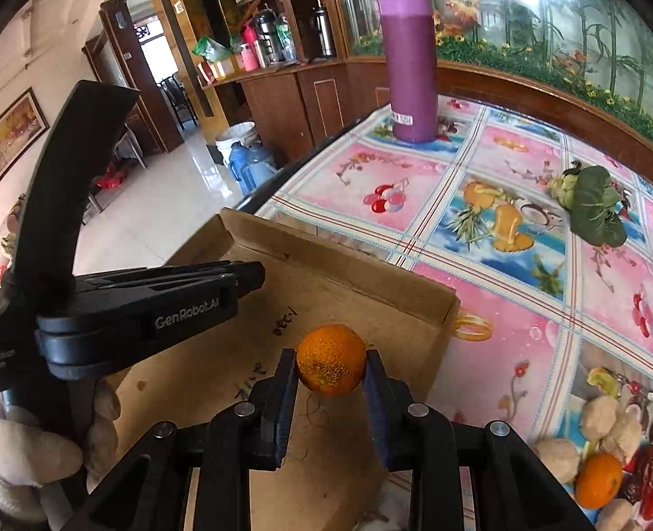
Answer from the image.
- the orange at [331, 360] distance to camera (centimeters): 10.0
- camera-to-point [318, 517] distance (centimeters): 10.0
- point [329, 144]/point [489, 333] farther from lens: point [329, 144]
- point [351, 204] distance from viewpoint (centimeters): 25.8
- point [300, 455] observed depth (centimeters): 12.5
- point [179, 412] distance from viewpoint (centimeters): 14.9
